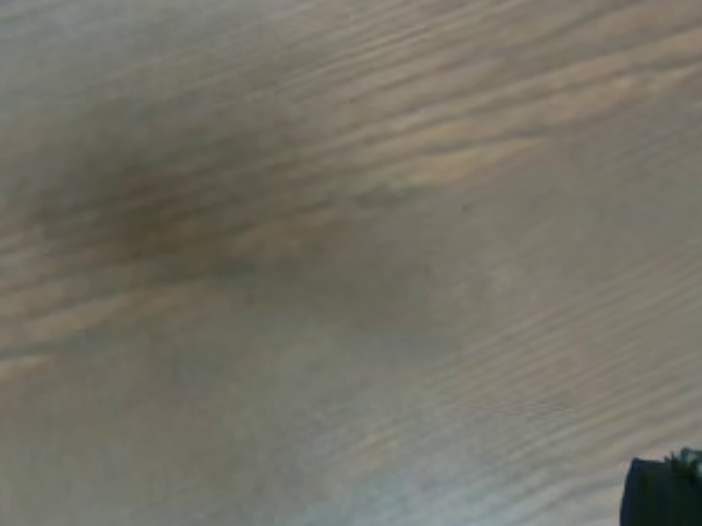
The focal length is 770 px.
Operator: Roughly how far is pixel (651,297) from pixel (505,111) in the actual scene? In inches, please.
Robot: 4.6
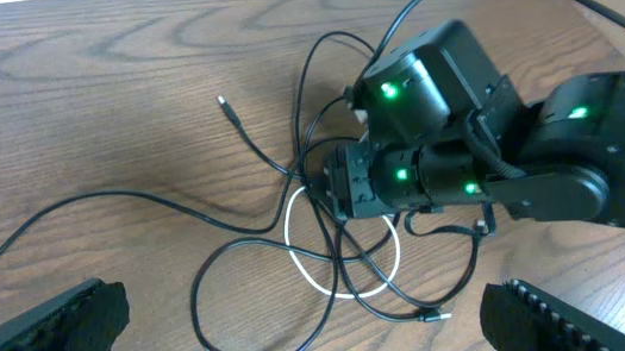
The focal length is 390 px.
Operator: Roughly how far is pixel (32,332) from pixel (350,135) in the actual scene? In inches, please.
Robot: 17.6
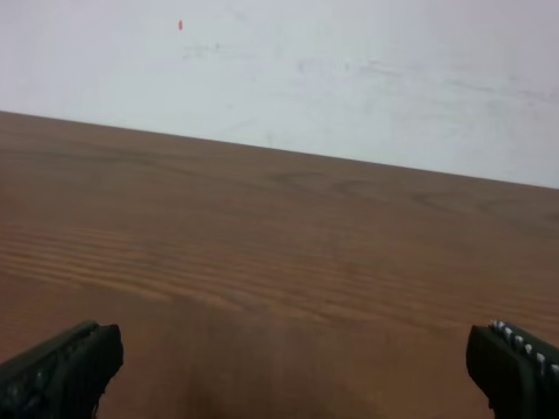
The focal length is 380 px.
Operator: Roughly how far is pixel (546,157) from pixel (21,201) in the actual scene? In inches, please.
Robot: 28.7
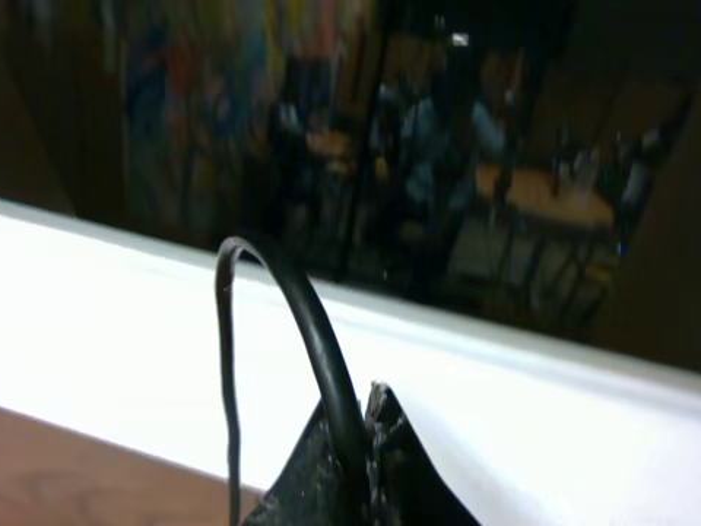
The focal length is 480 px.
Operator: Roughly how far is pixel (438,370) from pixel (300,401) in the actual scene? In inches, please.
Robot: 8.2
